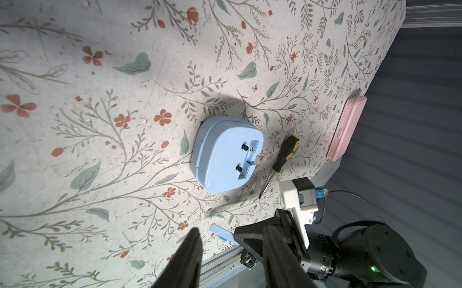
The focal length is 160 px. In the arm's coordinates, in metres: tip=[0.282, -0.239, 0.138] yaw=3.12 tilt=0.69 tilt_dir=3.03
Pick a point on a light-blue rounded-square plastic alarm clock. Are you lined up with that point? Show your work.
Light-blue rounded-square plastic alarm clock: at (228, 144)
Going straight down, the gripper lands at: (159, 147)
Offset right in the image ≈ 0.064 m
Offset up in the image ≈ -0.003 m
Image right, in the arm's axes = (cos(yaw), sin(yaw)) = (cos(3.12), sin(3.12)) = (-1.000, 0.022)
Image up, in the arm's axes = (-sin(yaw), cos(yaw)) = (-0.022, -1.000)
Move = offset right × image right + offset up × image up = 0.064 × (-1.000, 0.022) + (-0.003) × (-0.022, -1.000) = (-0.064, 0.004) m
Target = tip + move = (0.282, -0.239) + (-0.064, 0.004) = (0.218, -0.235) m
Length of the move = √((-0.064)² + 0.004²) = 0.064 m
Lined up (within 0.02 m)? 0.064 ≥ 0.02, so no
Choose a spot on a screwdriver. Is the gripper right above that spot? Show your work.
Screwdriver: at (289, 146)
Going straight down, the gripper lands at: (159, 147)
Offset right in the image ≈ 0.234 m
Offset up in the image ≈ -0.076 m
Image right, in the arm's axes = (cos(yaw), sin(yaw)) = (cos(3.12), sin(3.12)) = (-1.000, 0.022)
Image up, in the arm's axes = (-sin(yaw), cos(yaw)) = (-0.022, -1.000)
Move = offset right × image right + offset up × image up = 0.234 × (-1.000, 0.022) + (-0.076) × (-0.022, -1.000) = (-0.232, 0.081) m
Target = tip + move = (0.282, -0.239) + (-0.232, 0.081) = (0.050, -0.158) m
Length of the move = √((-0.232)² + 0.081²) = 0.246 m
Lined up (within 0.02 m)? 0.246 ≥ 0.02, so no
